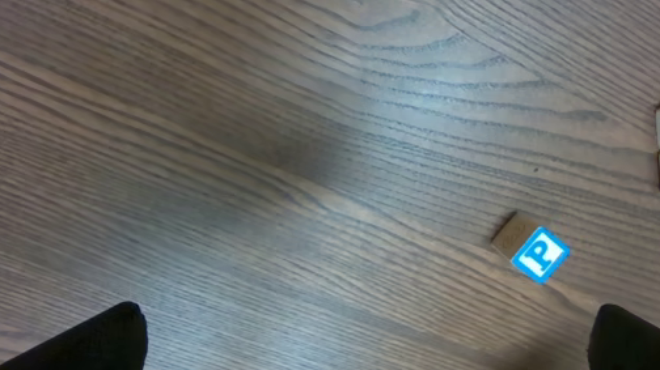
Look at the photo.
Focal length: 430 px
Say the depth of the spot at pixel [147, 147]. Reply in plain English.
Depth: 26.0 centimetres.

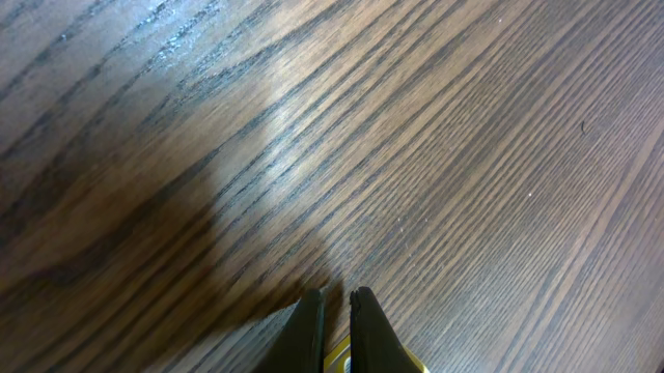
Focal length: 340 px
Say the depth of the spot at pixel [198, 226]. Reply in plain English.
Depth: 8.5 centimetres.

